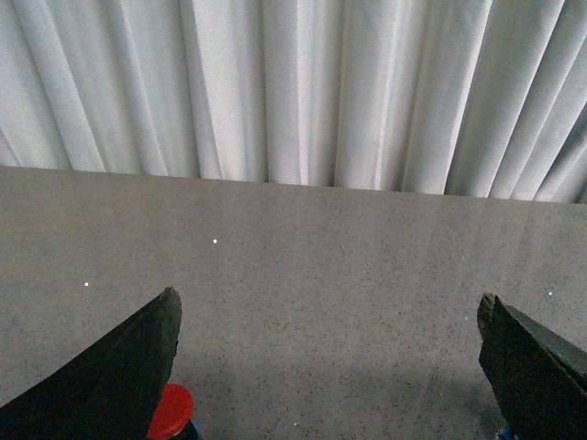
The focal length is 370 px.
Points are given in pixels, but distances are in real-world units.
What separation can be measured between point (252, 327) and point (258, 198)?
319 millimetres

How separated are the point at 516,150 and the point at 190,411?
63.6cm

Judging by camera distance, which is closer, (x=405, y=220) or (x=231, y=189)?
(x=405, y=220)

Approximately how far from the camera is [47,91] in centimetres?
65.7

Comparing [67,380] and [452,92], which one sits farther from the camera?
[452,92]

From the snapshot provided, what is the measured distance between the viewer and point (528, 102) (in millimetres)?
568

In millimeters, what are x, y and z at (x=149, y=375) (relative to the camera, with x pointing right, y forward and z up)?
(-33, 83, -34)

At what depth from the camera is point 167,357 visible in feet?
0.30

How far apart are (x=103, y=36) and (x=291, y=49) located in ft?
1.04

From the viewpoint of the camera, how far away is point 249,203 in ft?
2.19

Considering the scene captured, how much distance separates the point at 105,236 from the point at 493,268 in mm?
577

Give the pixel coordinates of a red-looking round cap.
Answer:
(171, 411)

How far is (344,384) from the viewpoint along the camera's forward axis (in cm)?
34.6

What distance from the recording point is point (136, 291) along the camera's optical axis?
46.1 cm

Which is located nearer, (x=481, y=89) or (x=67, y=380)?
(x=67, y=380)

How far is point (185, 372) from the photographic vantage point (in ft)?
1.18

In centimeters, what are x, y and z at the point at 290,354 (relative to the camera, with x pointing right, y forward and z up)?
(-0.3, 37.6, -13.3)

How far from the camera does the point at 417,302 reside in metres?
0.45
